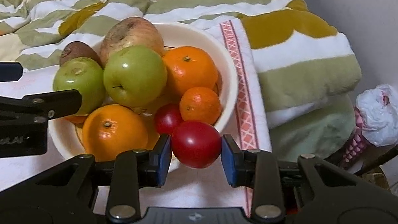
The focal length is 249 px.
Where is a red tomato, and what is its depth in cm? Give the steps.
Position in the image: (168, 118)
Edge pixels: (154, 124), (181, 116)
Apparent span = sqrt((181 - 154)^2 + (124 - 116)^2) = 28 px
Real span ≈ 2.6 cm
Depth = focal length * real span / apparent span = 249 * 2.6 / 28 = 23.1 cm
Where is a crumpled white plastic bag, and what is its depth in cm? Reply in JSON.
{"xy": [380, 114], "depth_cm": 47.6}
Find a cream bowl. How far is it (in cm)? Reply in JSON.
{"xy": [229, 66], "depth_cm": 24.0}
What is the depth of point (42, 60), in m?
0.64
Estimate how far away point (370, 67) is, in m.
0.59
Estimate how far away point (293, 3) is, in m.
0.57
